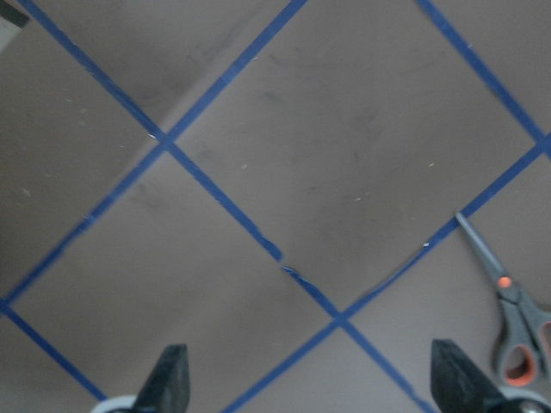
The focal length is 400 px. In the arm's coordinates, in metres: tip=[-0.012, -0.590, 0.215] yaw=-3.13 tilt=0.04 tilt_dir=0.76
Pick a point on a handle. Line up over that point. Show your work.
Handle: at (517, 360)
Spot straight below the gripper: (298, 239)
Gap right in the image ≈ 0.212 m
Gap up in the image ≈ -0.123 m
Image right, in the arm's axes = (cos(yaw), sin(yaw)) = (cos(-3.13), sin(-3.13)) = (-1.000, -0.012)
Image up, in the arm's axes = (-sin(yaw), cos(yaw)) = (0.012, -1.000)
Move = gap right · image right + gap up · image up = 0.212 · (-1.000, -0.012) + (-0.123) · (0.012, -1.000) = (-0.213, 0.120) m
Target = tip + move = (-0.012, -0.590) + (-0.213, 0.120) = (-0.225, -0.470) m
Length of the move = √((-0.213)² + 0.120²) = 0.244 m
Lined up before moving (within 0.02 m)? 0.244 ≥ 0.02, so no
